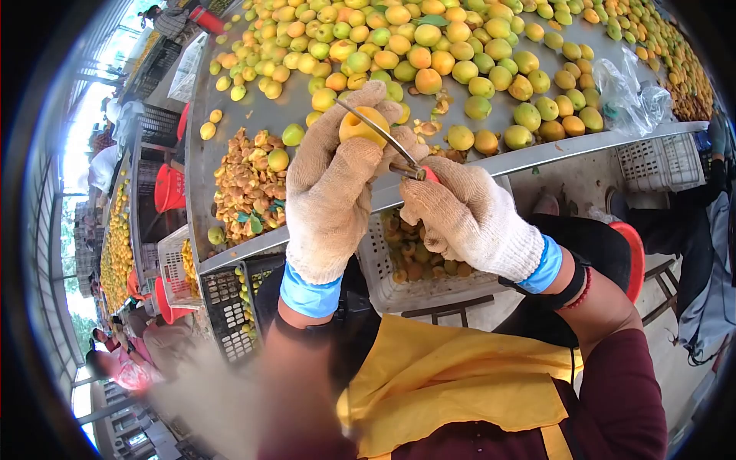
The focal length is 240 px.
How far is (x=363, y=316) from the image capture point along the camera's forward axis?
27.6cm

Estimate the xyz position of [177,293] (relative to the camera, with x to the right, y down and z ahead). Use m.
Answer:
(-1.326, 0.365, 0.992)

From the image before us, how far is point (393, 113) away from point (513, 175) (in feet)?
2.23

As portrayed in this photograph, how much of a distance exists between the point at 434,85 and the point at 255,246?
42.9cm

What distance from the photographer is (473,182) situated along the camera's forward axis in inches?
6.56

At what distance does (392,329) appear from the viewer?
374 millimetres

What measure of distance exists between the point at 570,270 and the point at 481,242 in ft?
0.36

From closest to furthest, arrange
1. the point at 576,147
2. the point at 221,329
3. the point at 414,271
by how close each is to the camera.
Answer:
the point at 576,147
the point at 414,271
the point at 221,329

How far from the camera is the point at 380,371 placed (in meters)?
0.34

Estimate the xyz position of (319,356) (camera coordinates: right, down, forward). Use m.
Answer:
(-0.078, 0.136, 0.231)

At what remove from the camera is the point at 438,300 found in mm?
492

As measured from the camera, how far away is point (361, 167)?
149mm

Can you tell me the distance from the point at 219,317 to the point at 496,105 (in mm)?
1208

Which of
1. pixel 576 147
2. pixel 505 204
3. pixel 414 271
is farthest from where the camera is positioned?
pixel 414 271

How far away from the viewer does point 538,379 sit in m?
0.21

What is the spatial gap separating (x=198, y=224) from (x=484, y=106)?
0.72 metres

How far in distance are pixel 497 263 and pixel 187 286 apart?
5.350ft

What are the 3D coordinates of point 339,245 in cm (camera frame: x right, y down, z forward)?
(-3.9, 0.8, 18.2)

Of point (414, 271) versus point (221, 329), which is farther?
point (221, 329)

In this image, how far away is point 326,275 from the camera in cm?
20.3

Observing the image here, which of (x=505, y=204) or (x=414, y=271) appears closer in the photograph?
(x=505, y=204)

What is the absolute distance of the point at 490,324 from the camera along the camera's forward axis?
2.477ft
